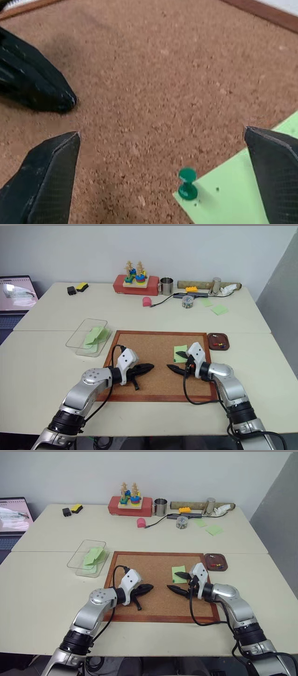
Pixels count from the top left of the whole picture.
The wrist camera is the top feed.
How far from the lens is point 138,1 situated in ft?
0.855

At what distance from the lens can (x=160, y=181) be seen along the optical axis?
0.125m

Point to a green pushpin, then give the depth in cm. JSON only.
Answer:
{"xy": [187, 183], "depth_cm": 11.9}

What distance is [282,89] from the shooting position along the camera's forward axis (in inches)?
6.38

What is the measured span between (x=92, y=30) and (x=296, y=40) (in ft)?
0.489

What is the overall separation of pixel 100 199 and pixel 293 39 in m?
0.165

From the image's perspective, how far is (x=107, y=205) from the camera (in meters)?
0.118

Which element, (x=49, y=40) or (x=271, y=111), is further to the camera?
(x=49, y=40)

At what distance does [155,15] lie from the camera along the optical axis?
23.8 cm

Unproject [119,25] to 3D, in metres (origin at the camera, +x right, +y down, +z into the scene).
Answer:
(-0.025, -0.070, 0.231)

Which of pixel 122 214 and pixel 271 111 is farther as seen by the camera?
pixel 271 111

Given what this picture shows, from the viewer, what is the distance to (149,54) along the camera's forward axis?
0.197 meters

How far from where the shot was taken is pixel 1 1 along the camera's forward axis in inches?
6.86

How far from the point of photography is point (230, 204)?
114 mm

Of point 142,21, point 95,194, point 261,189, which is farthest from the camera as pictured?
point 142,21

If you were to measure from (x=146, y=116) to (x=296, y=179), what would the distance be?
0.291ft

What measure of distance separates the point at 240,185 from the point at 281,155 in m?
0.040

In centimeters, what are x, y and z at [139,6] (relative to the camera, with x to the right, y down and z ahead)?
(-0.9, -9.3, 25.2)
